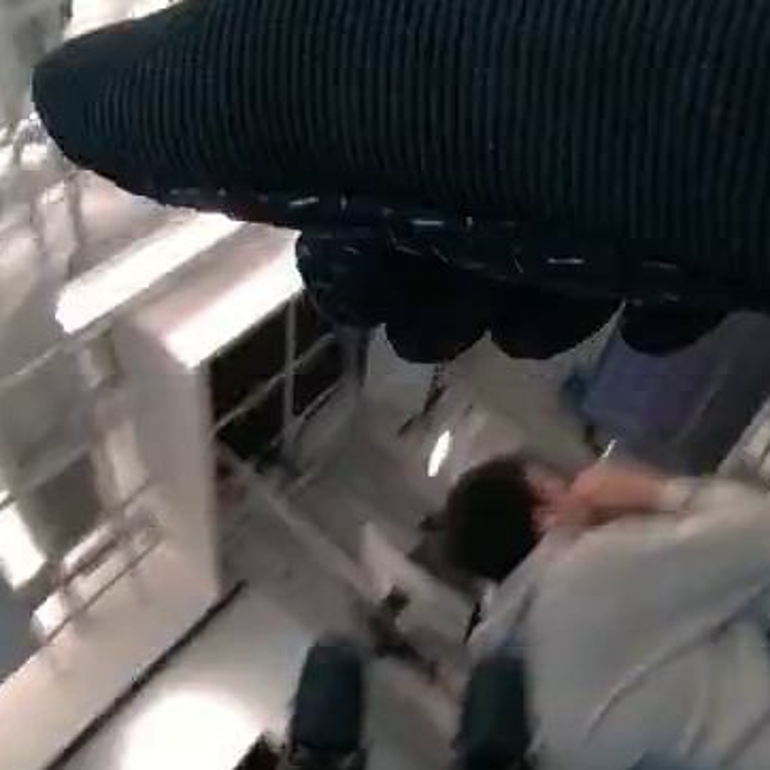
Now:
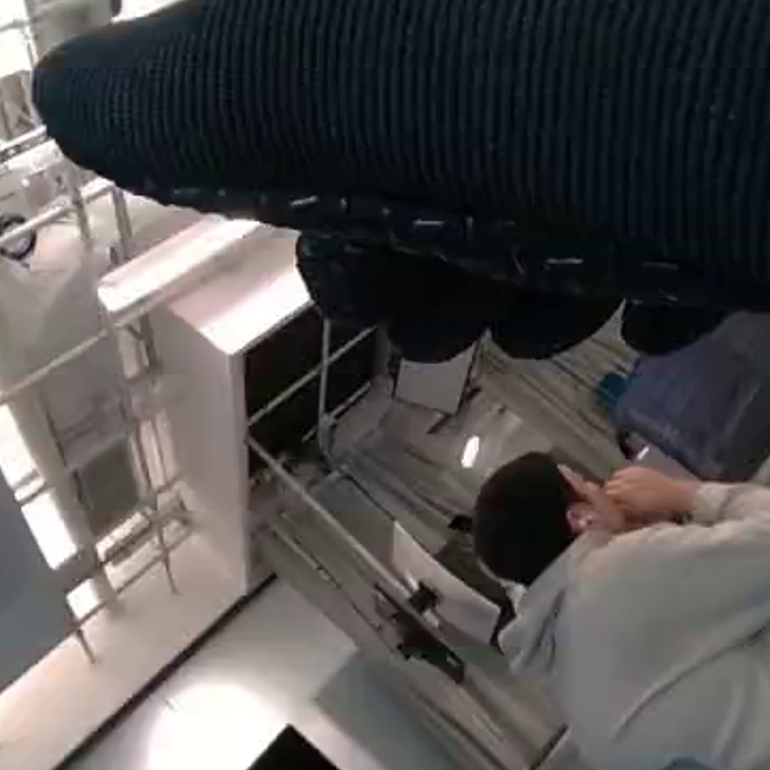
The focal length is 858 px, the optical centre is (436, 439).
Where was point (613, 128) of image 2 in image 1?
on the gripper
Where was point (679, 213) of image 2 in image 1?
on the gripper
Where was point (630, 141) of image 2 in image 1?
on the gripper
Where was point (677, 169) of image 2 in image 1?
on the gripper
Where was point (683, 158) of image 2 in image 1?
on the gripper
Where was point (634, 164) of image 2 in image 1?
on the gripper
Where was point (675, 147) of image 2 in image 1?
on the gripper
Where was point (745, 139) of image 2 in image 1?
on the gripper
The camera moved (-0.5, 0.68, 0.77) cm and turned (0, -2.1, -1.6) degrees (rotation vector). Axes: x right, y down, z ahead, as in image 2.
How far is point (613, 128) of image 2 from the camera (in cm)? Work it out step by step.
In image 1: it moves with the camera, so can't triangulate
Depth by eye ≈ 6.4 cm
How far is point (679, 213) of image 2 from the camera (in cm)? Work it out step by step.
In image 1: it moves with the camera, so can't triangulate
Depth by eye ≈ 6.5 cm
